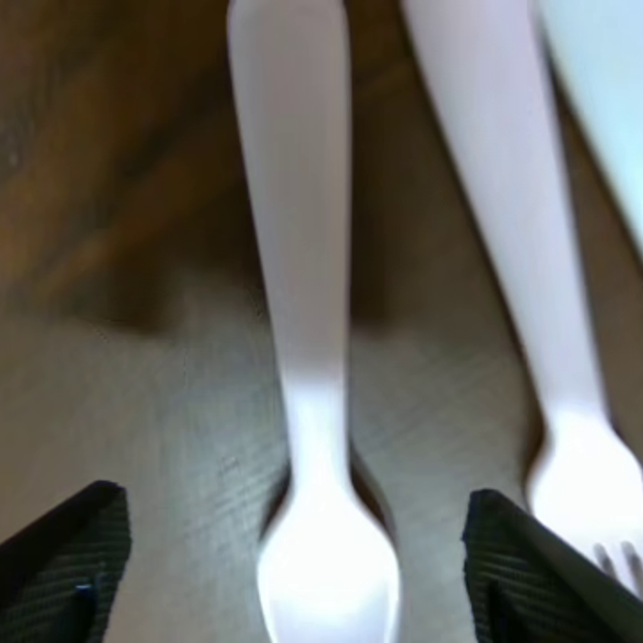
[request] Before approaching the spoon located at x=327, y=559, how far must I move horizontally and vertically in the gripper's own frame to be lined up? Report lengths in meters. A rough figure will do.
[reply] right: 0.01 meters, down: 0.04 meters
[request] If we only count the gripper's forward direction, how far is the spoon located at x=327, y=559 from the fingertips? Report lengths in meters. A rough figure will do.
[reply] about 0.03 meters
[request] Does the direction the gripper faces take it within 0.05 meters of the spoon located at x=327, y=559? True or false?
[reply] true
